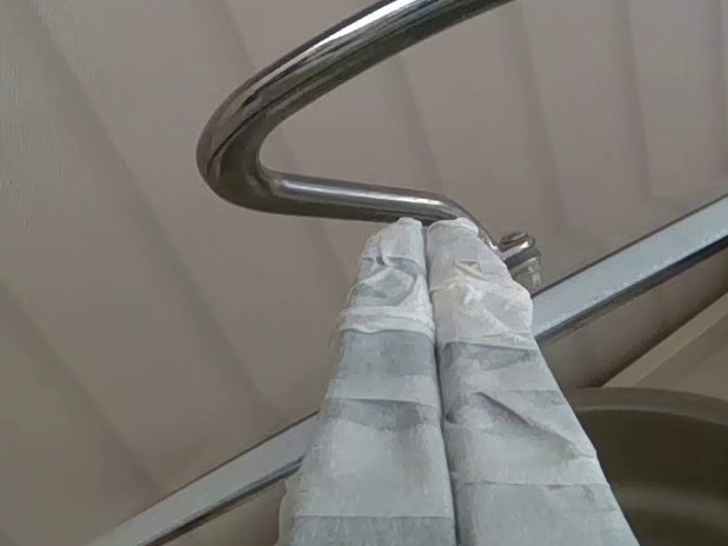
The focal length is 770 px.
Guess how far pixel (372, 44) is from the lens. Report lengths in centimeters. Tell me briefly.
In this image, the depth of pixel (372, 44) is roughly 14.2 cm.

Guess how far pixel (67, 193) is from the lens. Report lengths in centimeters. Tell me briefly.
In this image, the depth of pixel (67, 193) is roughly 32.8 cm.

Guess how far pixel (146, 364) is from the lens. Report lengths in centimeters. Tell me briefly.
In this image, the depth of pixel (146, 364) is roughly 38.2 cm.

Guess how far pixel (649, 165) is from the lens. Report lengths in centimeters. Tell me briefly.
In this image, the depth of pixel (649, 165) is roughly 48.4 cm.

